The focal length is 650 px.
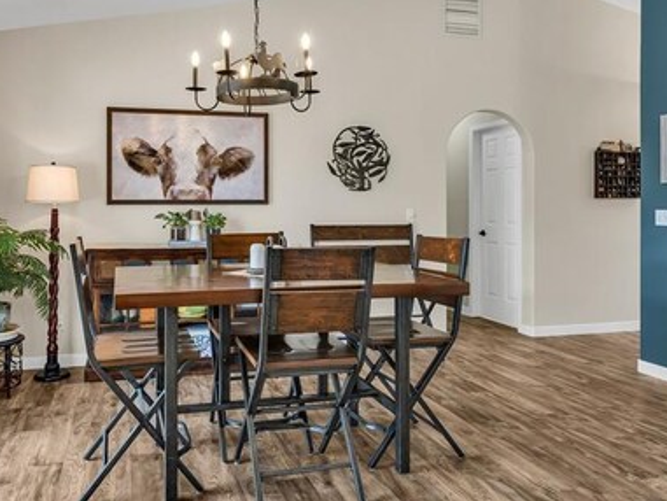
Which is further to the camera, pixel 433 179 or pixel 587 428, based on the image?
pixel 433 179

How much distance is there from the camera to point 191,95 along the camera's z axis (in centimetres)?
497

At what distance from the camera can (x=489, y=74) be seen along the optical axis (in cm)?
576

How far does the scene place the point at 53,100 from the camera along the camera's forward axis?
4.60 m

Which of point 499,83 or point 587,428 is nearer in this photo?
point 587,428

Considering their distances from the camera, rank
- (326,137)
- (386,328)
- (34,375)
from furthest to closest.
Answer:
(326,137) > (34,375) > (386,328)

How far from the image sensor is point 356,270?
2484 millimetres

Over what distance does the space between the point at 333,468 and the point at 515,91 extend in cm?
420

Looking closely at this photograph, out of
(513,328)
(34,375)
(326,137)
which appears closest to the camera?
(34,375)

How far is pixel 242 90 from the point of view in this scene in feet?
9.42

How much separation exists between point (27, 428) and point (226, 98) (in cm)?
204

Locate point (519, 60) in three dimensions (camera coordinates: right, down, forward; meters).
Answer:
(1.66, -1.71, 5.83)

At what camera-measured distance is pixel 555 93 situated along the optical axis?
5.99 m

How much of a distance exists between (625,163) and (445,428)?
12.9 feet

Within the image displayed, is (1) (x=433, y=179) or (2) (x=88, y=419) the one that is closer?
(2) (x=88, y=419)

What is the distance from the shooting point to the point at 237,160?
5028 millimetres

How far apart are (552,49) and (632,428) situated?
3662mm

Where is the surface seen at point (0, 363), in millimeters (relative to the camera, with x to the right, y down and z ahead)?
(-2306, 779, 4444)

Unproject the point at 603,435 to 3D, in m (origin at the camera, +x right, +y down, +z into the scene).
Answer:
(1.36, 0.93, 3.46)

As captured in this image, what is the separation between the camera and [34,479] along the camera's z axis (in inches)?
110

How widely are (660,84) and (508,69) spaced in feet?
5.08

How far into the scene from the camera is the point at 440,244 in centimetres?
348

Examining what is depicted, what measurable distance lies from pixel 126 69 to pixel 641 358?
430cm
